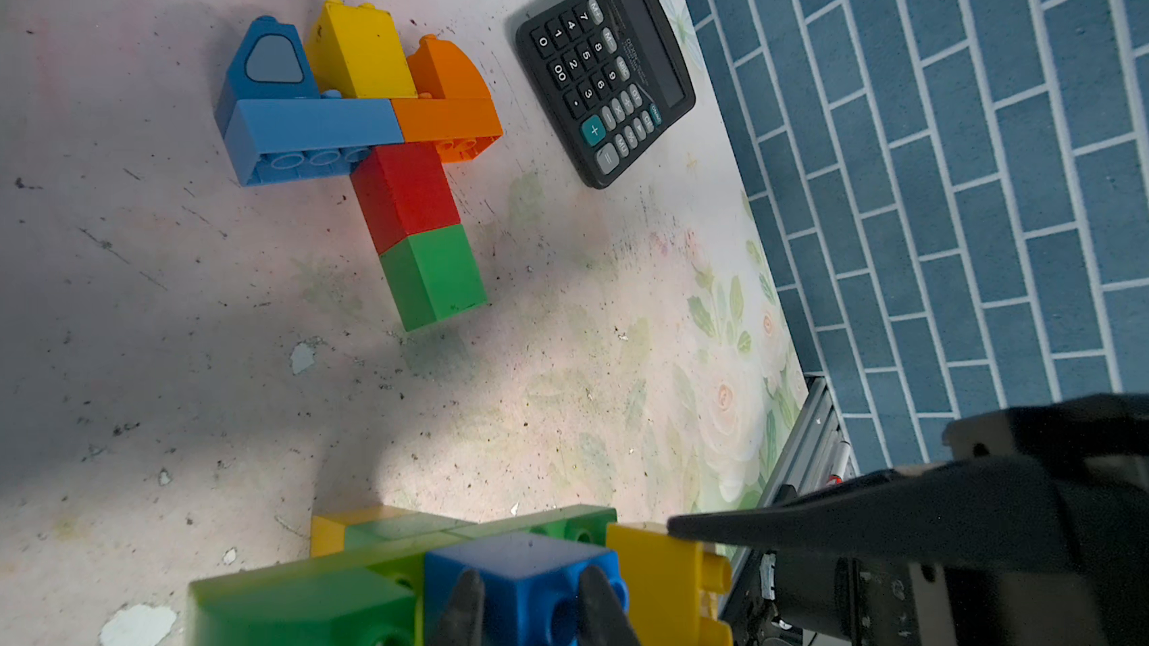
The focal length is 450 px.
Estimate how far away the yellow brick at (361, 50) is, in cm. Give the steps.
True size ≈ 4.2 cm
Edge pixels: (361, 5), (361, 97)
Apparent size = 97 - 5 = 92 px
Distance from the camera = focal length * true size / apparent size = 450 * 4.2 / 92 = 20.5 cm
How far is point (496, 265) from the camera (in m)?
0.272
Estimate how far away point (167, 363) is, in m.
0.164
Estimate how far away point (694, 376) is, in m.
0.403
